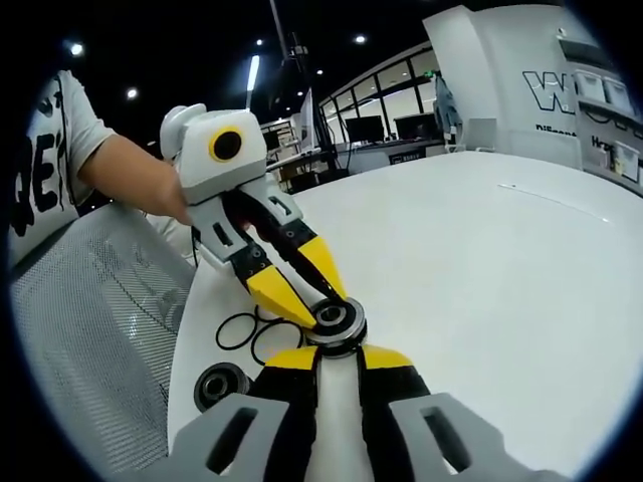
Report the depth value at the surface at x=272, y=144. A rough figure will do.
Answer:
3.3 metres
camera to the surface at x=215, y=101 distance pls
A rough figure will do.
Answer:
2.8 metres
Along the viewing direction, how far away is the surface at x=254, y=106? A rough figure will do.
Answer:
3.5 metres
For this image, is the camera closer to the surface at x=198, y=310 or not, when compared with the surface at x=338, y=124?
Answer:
yes
